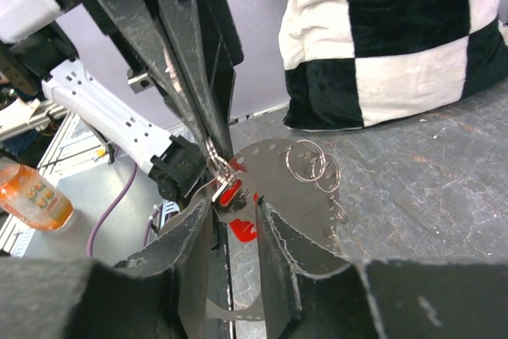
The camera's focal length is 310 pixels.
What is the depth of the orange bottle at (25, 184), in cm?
59.5
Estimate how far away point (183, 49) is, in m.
0.14
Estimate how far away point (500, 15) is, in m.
0.67
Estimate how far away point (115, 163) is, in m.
0.79
